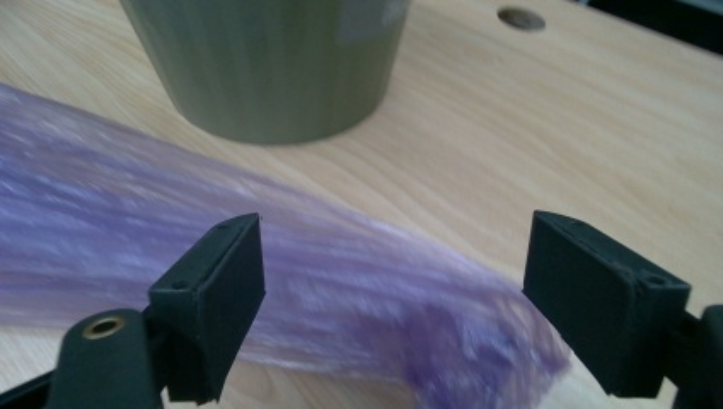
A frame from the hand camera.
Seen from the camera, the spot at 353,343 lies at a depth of 16.8 cm.
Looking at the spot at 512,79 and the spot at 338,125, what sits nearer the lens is the spot at 338,125.
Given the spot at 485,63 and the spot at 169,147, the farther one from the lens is the spot at 485,63.
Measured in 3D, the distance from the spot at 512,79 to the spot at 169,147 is 26.5 cm.
